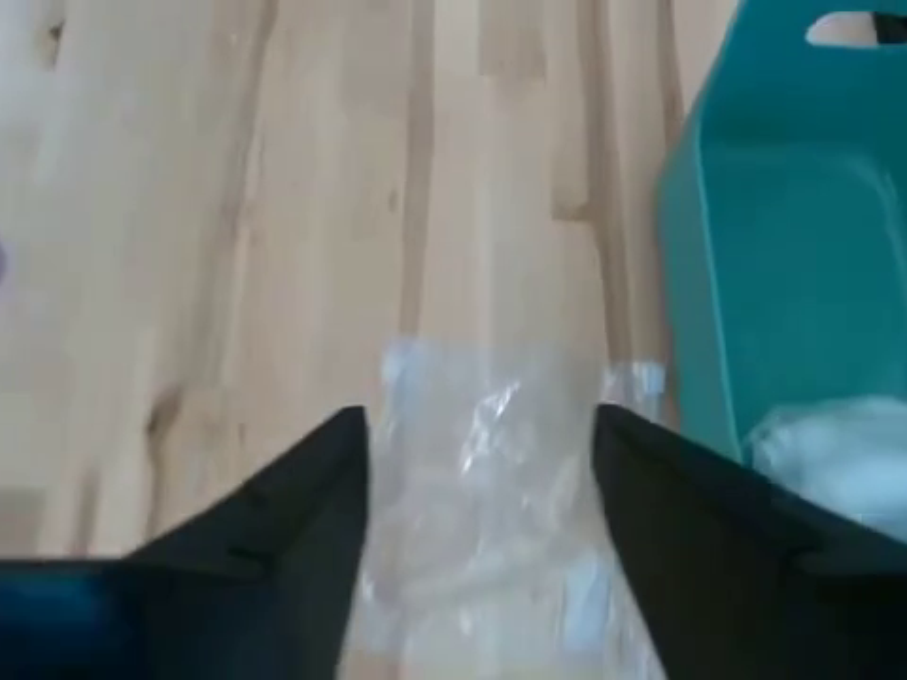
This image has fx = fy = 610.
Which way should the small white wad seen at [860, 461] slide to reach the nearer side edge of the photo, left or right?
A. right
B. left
A.
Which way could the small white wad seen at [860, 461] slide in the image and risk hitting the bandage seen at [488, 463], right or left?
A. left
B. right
A.
